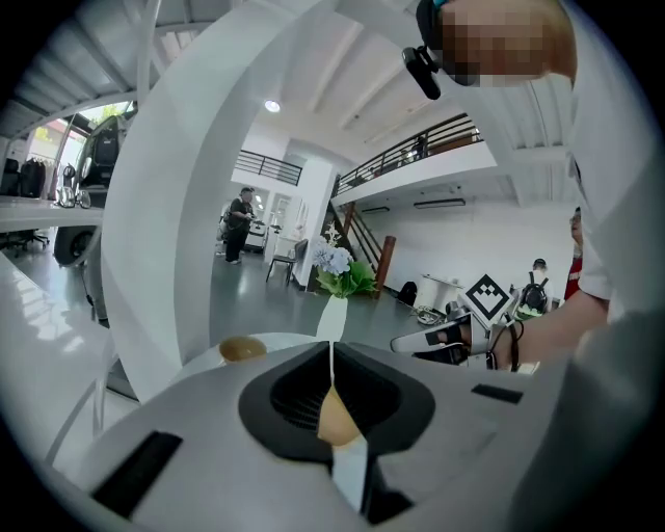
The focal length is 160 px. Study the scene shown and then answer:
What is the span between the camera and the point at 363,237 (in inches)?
141.77

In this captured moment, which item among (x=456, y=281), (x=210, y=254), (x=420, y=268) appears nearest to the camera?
(x=210, y=254)

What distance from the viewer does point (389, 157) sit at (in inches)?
127.70

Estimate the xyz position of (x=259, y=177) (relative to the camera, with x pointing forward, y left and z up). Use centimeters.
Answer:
(411.2, 219.6, 270.9)

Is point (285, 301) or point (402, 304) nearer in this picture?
point (285, 301)

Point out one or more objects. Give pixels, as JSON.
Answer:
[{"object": "container", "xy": [334, 419]}]

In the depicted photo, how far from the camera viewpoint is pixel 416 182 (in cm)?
239.4

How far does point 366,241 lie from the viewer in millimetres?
3511

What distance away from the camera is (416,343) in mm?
206

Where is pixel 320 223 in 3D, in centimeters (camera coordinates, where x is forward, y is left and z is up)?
(224.4, 17.0, 62.9)

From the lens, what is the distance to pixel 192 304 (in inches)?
12.36

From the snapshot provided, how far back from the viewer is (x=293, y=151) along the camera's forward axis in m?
4.34

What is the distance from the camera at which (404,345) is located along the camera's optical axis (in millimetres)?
217

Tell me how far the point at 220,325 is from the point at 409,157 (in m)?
4.08

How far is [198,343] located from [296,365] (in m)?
0.51

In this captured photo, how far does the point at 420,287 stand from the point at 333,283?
3.11 meters

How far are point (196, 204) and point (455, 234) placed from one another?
141.77 inches

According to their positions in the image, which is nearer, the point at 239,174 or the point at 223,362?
the point at 223,362
